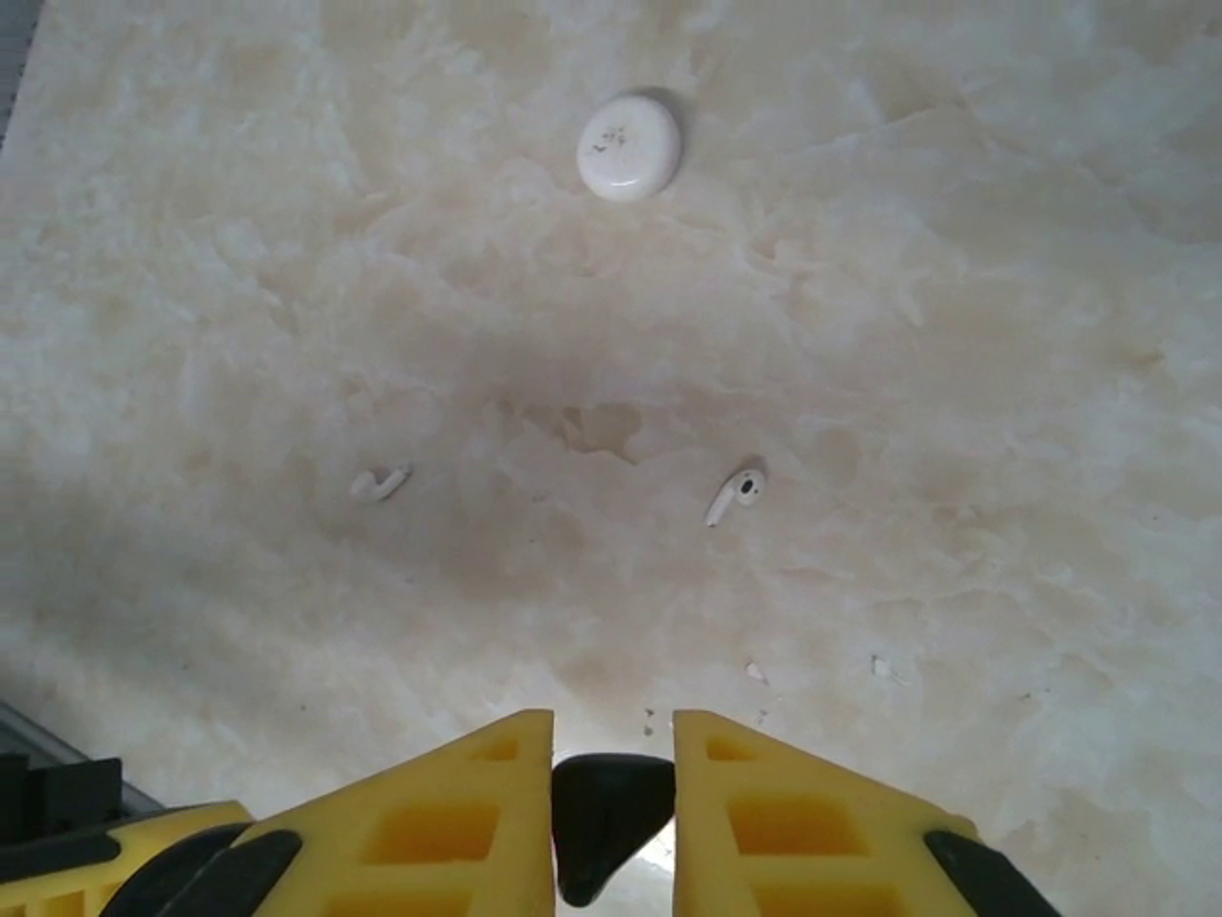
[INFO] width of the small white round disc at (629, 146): 50mm
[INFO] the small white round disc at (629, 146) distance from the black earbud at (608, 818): 313mm
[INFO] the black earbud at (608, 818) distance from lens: 92mm
